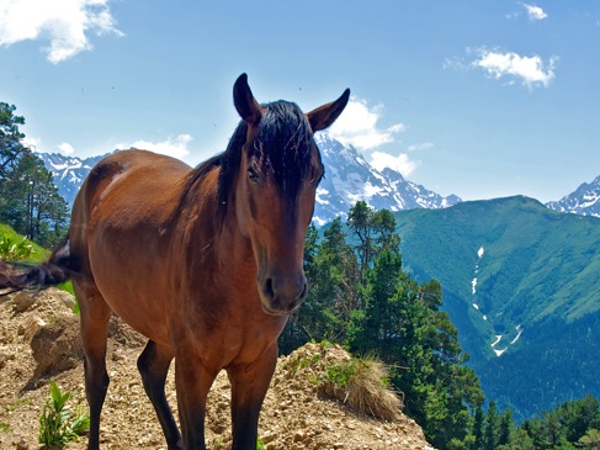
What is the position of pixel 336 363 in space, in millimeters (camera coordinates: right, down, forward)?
(389, 1516, 7547)

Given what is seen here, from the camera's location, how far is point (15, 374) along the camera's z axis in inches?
356

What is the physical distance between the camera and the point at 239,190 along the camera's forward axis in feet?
13.5

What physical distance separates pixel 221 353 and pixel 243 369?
32 centimetres

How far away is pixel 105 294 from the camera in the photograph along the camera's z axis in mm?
5911

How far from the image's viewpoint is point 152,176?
6229 millimetres

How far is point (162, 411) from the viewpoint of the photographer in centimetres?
615

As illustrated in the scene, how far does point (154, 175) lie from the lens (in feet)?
20.5

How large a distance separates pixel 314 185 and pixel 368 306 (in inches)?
1311

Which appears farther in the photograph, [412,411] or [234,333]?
[412,411]

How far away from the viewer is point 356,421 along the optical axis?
6883 mm

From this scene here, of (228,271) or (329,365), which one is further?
(329,365)

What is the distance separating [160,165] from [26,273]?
6.14 ft

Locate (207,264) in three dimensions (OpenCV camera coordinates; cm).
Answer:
(-59, 25, 433)

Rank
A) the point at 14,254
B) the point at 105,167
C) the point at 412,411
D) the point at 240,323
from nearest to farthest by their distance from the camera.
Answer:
the point at 240,323 → the point at 105,167 → the point at 14,254 → the point at 412,411

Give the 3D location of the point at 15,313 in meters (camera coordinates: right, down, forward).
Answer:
(-4.74, 1.47, 10.81)

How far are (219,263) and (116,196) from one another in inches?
91.1

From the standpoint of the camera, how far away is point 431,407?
110ft

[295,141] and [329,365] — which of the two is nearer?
[295,141]

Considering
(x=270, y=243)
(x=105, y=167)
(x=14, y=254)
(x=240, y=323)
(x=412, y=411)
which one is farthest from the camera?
(x=412, y=411)

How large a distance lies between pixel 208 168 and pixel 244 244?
103 cm

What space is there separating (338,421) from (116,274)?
8.93 ft

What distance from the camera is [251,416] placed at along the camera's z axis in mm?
4707
